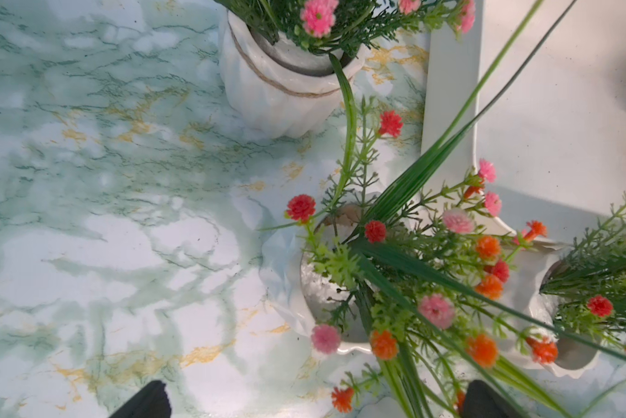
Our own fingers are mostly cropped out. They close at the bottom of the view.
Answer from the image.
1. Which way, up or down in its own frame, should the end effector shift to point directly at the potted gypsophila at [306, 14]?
up
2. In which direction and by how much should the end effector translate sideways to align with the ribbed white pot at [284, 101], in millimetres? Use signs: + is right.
-15
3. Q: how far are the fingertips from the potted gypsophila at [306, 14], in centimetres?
11.2
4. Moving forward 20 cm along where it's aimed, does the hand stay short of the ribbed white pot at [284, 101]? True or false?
false
